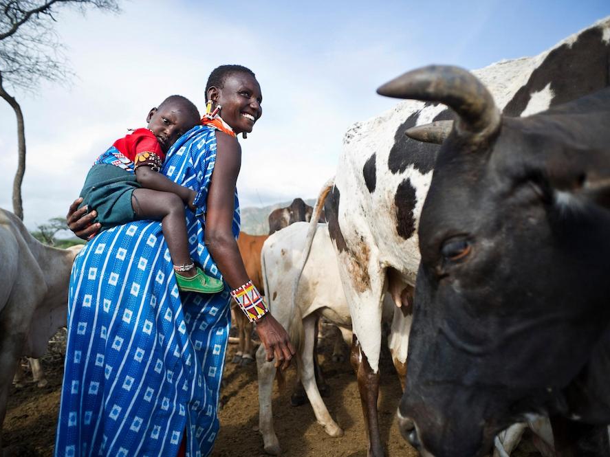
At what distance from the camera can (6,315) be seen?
4.02 metres

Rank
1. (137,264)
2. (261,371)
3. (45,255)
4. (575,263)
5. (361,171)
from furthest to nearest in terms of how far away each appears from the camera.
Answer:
(45,255) > (261,371) > (361,171) > (137,264) > (575,263)

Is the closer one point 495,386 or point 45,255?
point 495,386

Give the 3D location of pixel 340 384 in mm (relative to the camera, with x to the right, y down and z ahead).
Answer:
(430, 1879, 5488)

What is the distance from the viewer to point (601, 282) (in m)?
1.12

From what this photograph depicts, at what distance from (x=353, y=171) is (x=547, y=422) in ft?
6.43

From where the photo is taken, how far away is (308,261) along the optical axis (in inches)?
188

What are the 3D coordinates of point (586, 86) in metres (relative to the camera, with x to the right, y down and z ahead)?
(1.17, -0.59, 1.89)

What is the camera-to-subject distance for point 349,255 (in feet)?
11.4

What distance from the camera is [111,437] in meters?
1.91

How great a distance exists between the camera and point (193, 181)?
2.16 metres

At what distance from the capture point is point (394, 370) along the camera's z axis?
567cm

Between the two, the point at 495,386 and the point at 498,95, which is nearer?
the point at 495,386

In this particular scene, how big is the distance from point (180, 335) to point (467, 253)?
1.39m

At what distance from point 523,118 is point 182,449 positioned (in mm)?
1955

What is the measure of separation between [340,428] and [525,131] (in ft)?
12.4

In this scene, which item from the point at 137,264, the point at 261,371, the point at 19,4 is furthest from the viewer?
the point at 19,4

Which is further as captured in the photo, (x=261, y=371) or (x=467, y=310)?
(x=261, y=371)

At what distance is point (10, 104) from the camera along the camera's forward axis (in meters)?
9.90

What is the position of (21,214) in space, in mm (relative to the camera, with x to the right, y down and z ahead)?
(-6090, -296, 9801)

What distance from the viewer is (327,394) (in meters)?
5.14

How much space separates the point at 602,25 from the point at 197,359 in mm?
2299

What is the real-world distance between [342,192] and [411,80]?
8.19 feet
